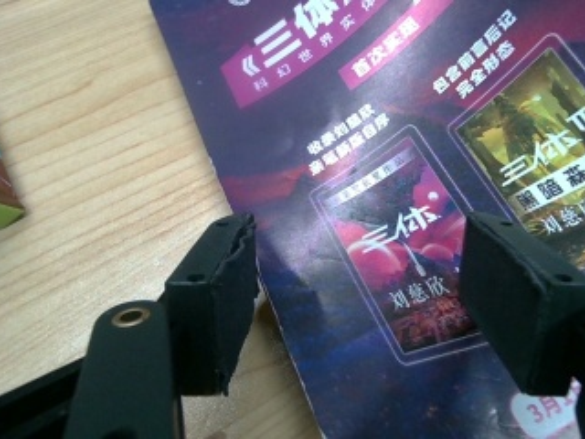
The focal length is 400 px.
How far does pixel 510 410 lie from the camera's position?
7.8 centimetres

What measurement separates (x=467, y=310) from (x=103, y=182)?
0.120 meters

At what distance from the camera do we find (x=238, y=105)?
146 mm

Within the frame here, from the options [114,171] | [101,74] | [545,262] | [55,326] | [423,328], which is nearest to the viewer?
[545,262]

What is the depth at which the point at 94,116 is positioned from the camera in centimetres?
15.5

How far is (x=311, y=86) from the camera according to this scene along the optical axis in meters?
0.141

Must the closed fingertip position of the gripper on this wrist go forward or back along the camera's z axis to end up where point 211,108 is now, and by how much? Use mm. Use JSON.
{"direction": "forward", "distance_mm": 35}

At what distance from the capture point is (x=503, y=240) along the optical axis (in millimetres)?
74

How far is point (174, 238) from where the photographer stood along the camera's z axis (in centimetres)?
12.6

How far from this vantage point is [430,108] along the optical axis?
0.390ft

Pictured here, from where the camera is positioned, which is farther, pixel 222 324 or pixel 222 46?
pixel 222 46

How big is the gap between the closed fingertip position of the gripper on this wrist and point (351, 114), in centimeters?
4.7

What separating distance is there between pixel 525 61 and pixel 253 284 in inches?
3.70

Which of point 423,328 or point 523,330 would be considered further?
point 423,328

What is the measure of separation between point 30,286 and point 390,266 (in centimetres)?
10.3

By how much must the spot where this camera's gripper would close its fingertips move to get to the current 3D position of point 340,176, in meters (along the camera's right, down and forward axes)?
(-0.004, -0.020, 0.003)

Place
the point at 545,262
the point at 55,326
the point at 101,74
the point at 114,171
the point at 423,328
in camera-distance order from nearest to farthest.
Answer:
1. the point at 545,262
2. the point at 423,328
3. the point at 55,326
4. the point at 114,171
5. the point at 101,74

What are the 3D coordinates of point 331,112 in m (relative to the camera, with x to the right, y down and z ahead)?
(0.014, -0.036, 0.135)

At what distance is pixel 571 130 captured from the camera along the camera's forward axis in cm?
9.3

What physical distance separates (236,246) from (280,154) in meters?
0.056

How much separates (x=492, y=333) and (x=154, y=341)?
62 millimetres

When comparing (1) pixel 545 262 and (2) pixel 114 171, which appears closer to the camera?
(1) pixel 545 262

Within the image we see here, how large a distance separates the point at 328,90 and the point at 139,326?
10.4 centimetres

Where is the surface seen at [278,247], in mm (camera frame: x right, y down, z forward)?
(-4, 8, 108)

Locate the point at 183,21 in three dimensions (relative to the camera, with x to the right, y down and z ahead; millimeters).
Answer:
(-45, -83, 170)

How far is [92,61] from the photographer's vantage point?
0.565ft

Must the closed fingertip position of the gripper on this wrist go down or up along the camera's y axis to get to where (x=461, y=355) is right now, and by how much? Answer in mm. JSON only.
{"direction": "down", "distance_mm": 22}
